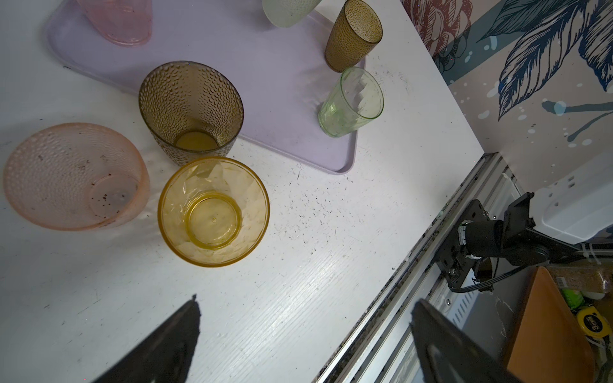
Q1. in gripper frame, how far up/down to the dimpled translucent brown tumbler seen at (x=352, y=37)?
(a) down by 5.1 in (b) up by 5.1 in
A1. (b)

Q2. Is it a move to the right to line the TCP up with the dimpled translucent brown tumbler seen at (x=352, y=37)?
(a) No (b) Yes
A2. (b)

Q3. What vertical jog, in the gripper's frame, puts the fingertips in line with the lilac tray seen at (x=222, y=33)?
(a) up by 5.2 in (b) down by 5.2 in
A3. (a)

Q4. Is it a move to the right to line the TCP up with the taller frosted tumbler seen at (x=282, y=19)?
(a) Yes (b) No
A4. (b)

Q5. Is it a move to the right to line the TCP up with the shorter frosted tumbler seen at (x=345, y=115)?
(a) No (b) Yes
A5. (b)

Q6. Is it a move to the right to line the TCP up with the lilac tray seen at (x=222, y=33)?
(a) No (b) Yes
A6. (a)

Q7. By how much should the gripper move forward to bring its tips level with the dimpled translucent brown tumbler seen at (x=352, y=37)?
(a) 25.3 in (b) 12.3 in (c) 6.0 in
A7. (b)

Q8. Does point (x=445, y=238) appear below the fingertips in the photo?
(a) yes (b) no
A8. (b)

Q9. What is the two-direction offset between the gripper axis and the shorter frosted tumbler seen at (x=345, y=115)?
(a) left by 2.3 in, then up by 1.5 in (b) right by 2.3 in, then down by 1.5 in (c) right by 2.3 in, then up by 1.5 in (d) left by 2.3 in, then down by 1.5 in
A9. (c)

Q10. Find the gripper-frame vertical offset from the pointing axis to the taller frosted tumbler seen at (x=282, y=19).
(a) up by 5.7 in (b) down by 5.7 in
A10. (a)

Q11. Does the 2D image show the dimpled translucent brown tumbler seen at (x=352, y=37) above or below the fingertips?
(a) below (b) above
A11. (b)

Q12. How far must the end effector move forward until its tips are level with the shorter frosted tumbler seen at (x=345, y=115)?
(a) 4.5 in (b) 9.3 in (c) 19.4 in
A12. (b)

